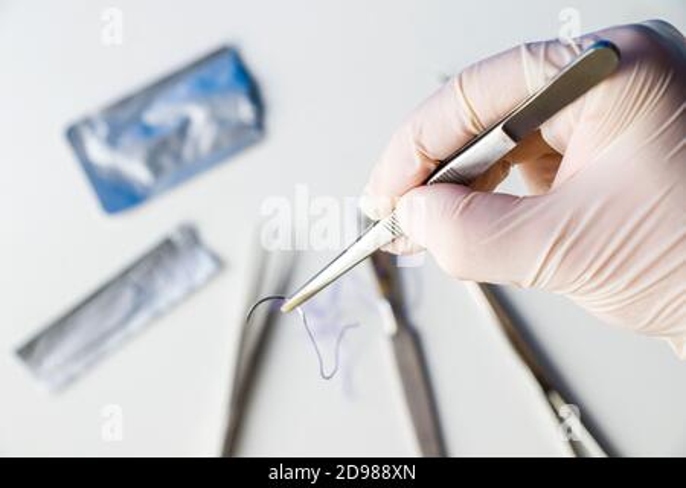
(1) Does the gap between the lens and the surgical tweezers at column 479, row 154 exceed 20 centimetres?
Solution: Yep
(2) Which has the lower depth value, the spot at pixel column 599, row 345 or the spot at pixel column 583, row 255?
Solution: The spot at pixel column 583, row 255
(3) Checking: how far is the sealed sterile package at column 119, row 308 from my camera right now?
Solution: 44.0 centimetres
